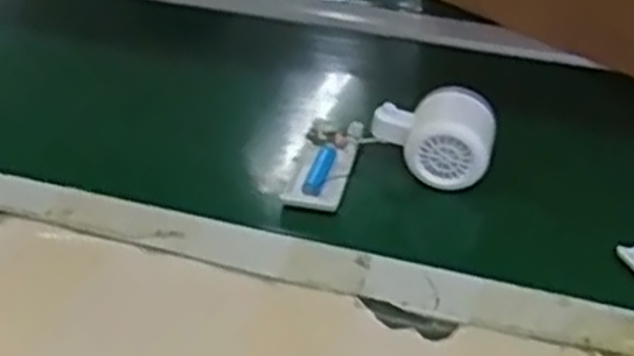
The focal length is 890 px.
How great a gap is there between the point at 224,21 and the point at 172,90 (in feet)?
0.399

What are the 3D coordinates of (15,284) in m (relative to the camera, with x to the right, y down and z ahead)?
(-0.185, 0.065, 0.552)

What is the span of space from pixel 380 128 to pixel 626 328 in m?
0.226

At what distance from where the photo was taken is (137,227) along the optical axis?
1.999 ft

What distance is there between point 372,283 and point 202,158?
0.731 metres

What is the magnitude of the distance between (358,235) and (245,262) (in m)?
0.084

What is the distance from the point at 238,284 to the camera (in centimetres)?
55.5

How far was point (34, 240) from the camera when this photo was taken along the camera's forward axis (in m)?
0.587

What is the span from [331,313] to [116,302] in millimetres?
129

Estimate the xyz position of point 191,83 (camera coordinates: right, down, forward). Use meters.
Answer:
(-0.170, -0.128, 1.213)

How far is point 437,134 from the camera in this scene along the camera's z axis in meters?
0.613

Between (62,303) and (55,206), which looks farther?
(55,206)

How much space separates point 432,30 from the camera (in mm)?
837

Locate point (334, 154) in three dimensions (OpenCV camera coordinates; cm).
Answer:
(1.3, -1.7, 66.3)

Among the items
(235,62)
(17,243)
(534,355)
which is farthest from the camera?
(235,62)

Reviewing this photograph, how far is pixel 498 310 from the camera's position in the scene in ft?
1.763

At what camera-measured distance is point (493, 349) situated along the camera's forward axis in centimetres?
51.3

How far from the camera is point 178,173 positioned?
129.7cm

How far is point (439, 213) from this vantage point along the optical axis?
0.652m

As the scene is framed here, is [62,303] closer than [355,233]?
Yes

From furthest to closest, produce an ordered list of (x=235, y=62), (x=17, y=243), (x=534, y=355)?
(x=235, y=62) > (x=17, y=243) > (x=534, y=355)

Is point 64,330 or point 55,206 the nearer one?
point 64,330

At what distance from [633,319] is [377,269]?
157 millimetres
